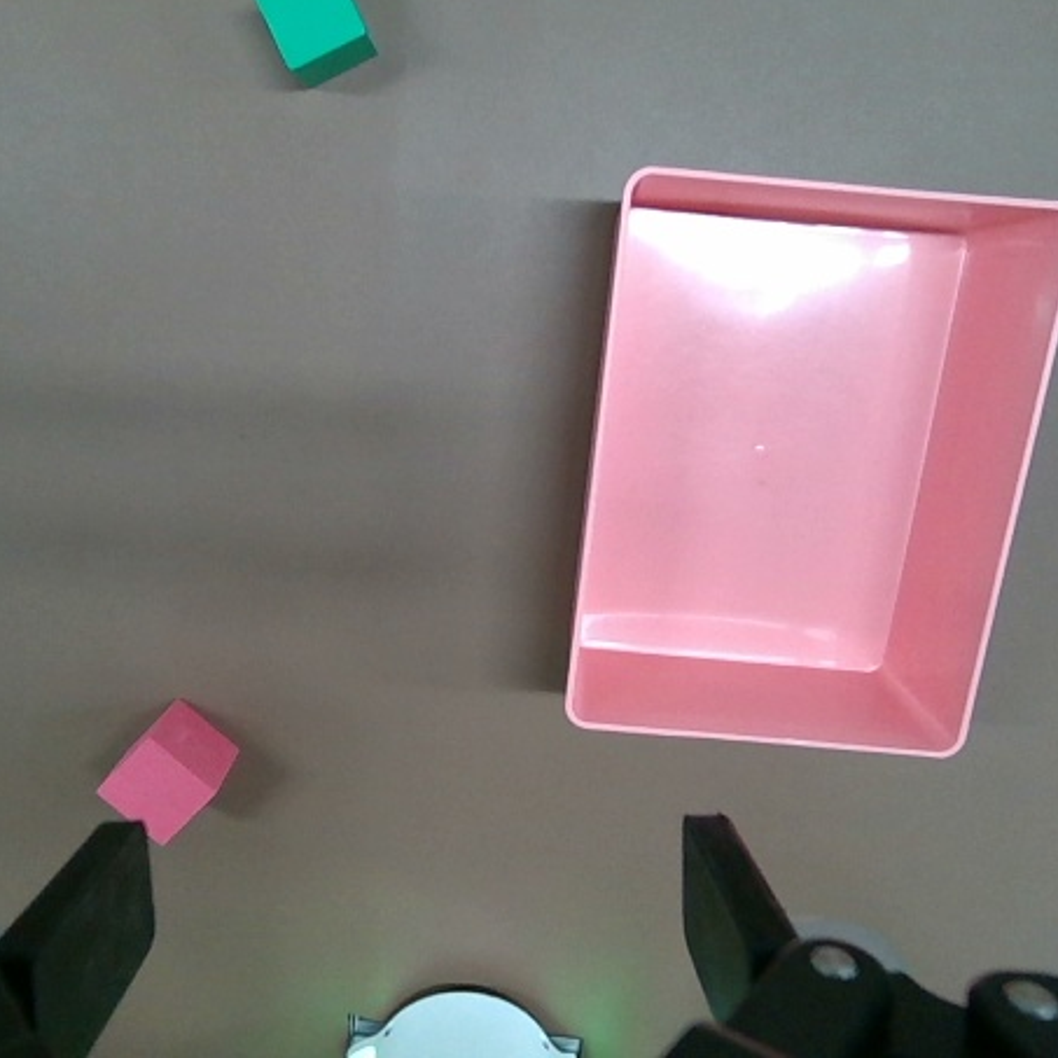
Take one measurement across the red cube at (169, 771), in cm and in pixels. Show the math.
Actual span ≈ 6.3 cm
Edge pixels: (136, 741), (205, 804)
Span in the image = sqrt((205 - 136)^2 + (804 - 741)^2) = 93 px
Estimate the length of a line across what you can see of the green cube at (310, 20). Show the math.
Actual span ≈ 4.9 cm
Edge pixels: (274, 39), (353, 0)
Span in the image = sqrt((353 - 274)^2 + (39 - 0)^2) = 88 px
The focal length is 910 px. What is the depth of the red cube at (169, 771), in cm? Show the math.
Distance = focal length * actual span / span in the image = 910 * 6.3 / 93 = 61.6 cm
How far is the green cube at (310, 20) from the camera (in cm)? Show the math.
Distance = focal length * actual span / span in the image = 910 * 4.9 / 88 = 50.7 cm
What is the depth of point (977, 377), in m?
0.547
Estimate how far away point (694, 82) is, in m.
0.547
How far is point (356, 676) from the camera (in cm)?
65.1
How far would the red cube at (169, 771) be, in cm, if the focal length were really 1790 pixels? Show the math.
Distance = focal length * actual span / span in the image = 1790 * 6.3 / 93 = 121.3 cm
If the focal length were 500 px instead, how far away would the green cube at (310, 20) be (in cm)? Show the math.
Distance = focal length * actual span / span in the image = 500 * 4.9 / 88 = 27.8 cm
